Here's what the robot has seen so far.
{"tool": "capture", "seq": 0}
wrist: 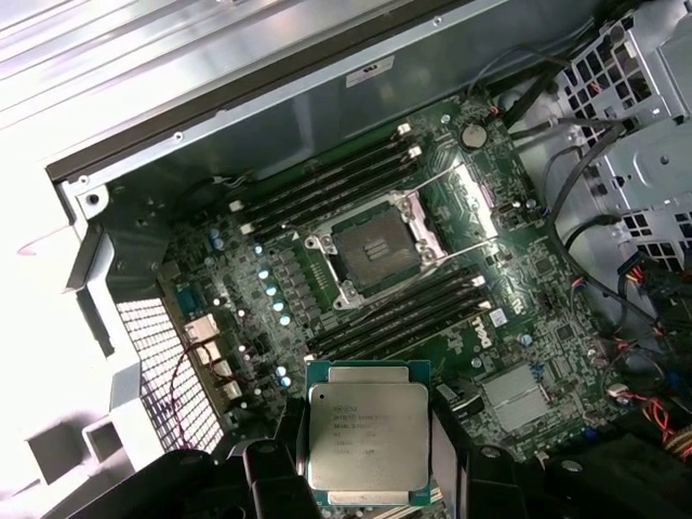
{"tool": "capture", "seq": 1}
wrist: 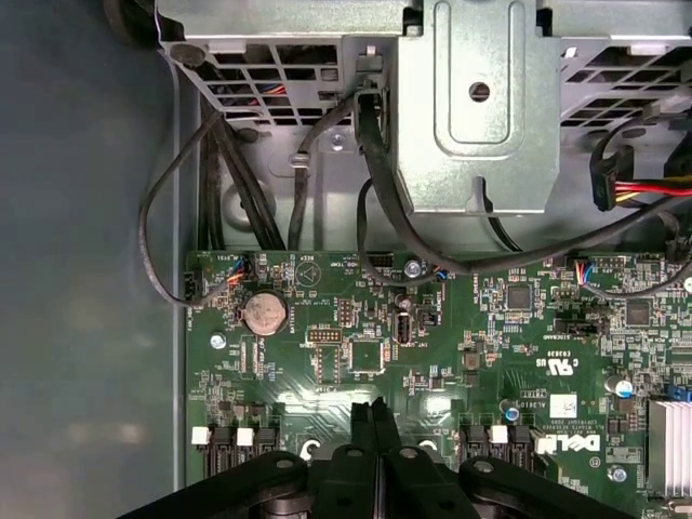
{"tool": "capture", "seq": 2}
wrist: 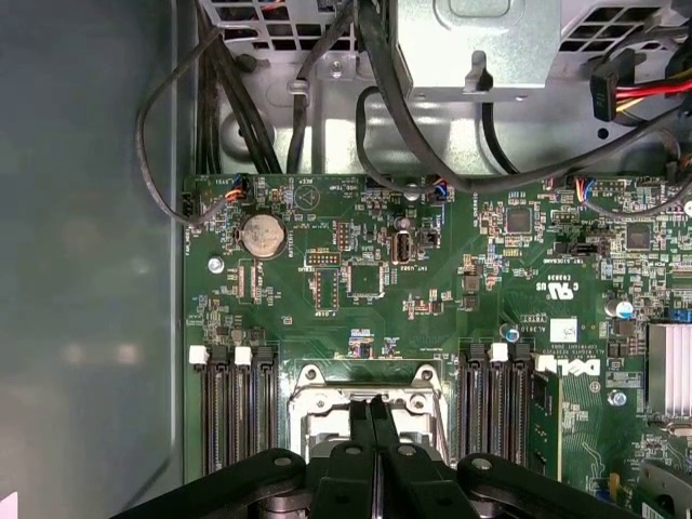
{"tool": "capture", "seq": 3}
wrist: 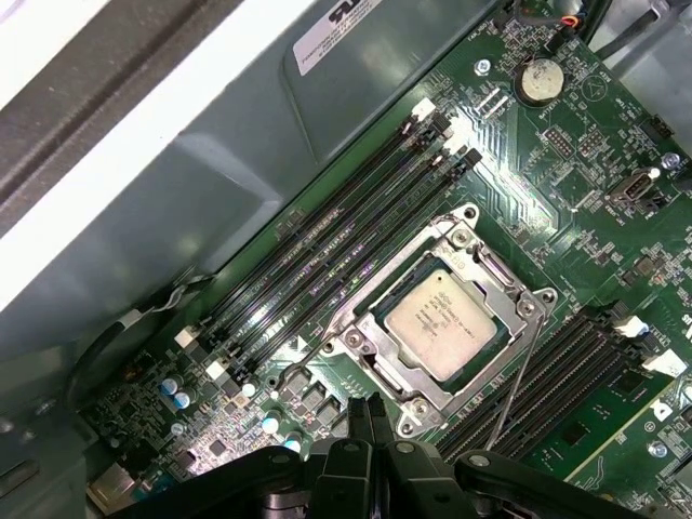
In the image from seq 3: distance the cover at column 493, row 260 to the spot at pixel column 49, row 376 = 18.5 cm
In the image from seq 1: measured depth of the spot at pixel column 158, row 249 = 18.5 cm
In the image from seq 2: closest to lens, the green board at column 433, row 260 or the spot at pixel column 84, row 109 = The spot at pixel column 84, row 109
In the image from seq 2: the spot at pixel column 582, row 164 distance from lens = 19.2 cm
